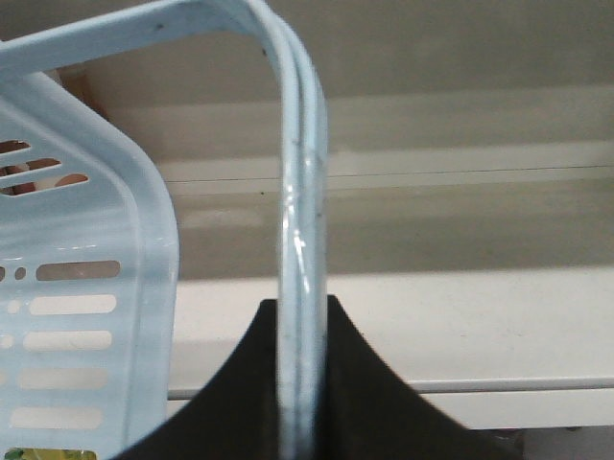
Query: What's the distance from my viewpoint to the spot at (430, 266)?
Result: Around 47 cm.
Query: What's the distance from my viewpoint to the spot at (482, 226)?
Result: Around 54 cm.
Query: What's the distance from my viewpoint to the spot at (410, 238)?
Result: Around 52 cm.
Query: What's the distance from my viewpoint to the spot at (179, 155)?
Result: Around 64 cm.
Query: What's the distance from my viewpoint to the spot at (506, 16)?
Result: Around 55 cm.
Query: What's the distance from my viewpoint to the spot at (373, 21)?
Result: Around 55 cm.
